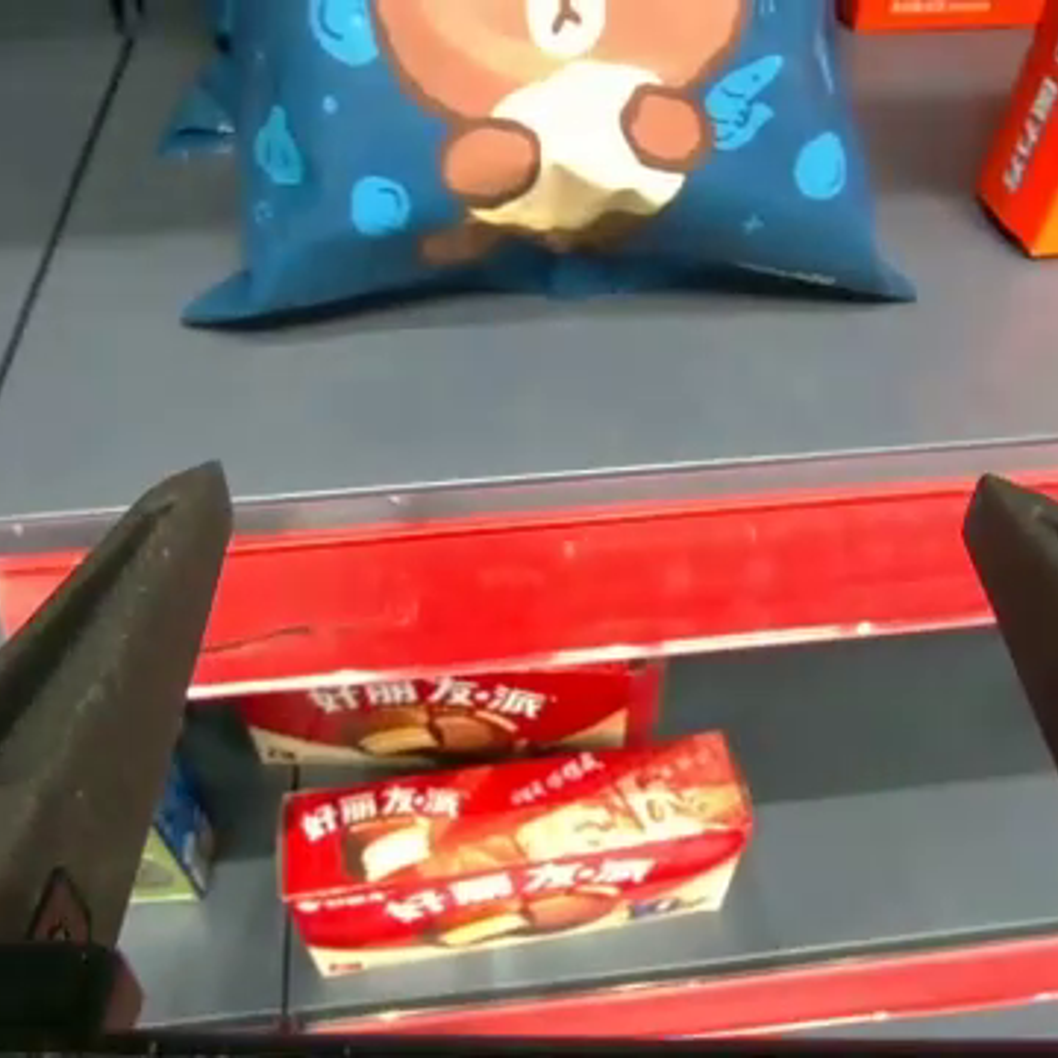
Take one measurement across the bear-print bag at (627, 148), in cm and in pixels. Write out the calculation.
Physical span ~ 15.2 cm
Edge pixels: (239, 163), (856, 140)
Apparent span = sqrt((856 - 239)**2 + (163 - 140)**2) = 617 px
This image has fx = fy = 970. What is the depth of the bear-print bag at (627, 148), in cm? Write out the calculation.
Depth = focal length * physical span / apparent span = 970 * 15.2 / 617 = 23.9 cm
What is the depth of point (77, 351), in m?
0.261
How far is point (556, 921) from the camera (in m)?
0.524
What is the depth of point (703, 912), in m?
0.552
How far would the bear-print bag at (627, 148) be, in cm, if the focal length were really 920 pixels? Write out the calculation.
Depth = focal length * physical span / apparent span = 920 * 15.2 / 617 = 22.7 cm
